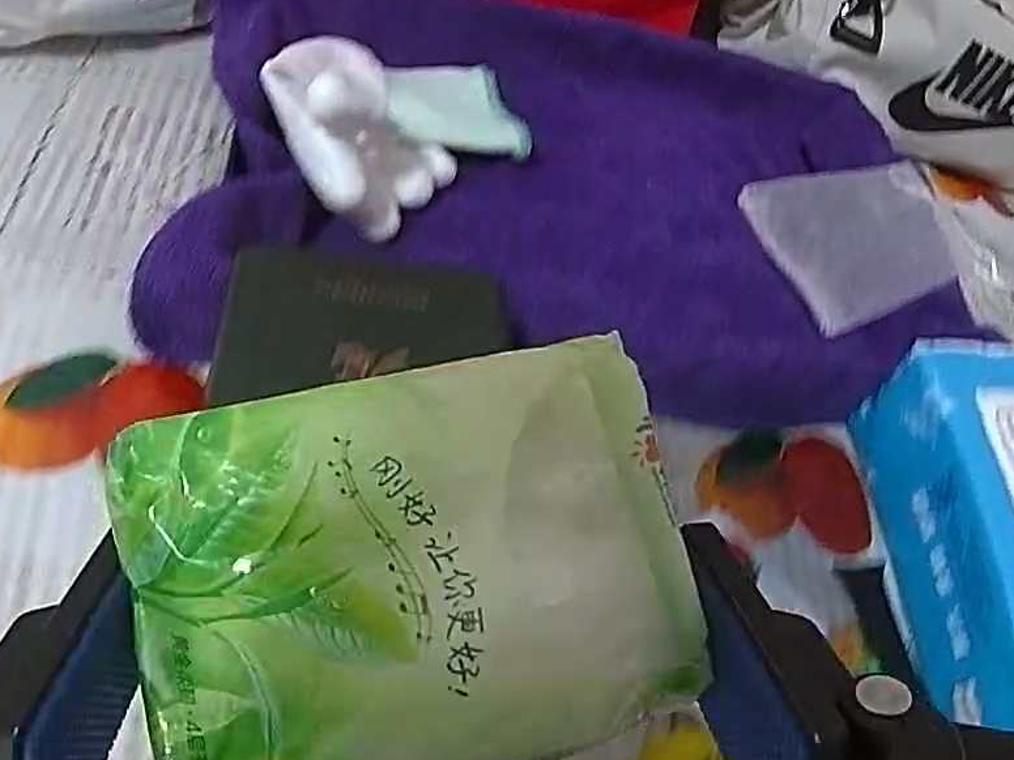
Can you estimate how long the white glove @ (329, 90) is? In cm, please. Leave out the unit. 8.0
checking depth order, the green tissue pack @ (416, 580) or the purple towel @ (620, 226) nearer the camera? green tissue pack
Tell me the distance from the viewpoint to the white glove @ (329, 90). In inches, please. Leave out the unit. 10.8
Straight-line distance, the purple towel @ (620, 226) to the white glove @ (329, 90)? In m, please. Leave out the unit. 0.141
